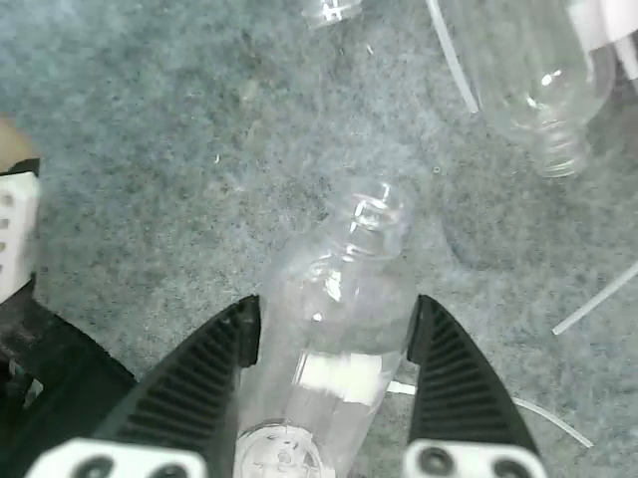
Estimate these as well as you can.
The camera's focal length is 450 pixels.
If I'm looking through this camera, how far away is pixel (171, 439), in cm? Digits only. 8.3
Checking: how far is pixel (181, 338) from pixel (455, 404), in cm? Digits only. 15.8
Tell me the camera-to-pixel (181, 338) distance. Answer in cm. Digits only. 21.7
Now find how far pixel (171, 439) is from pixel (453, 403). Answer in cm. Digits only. 5.6
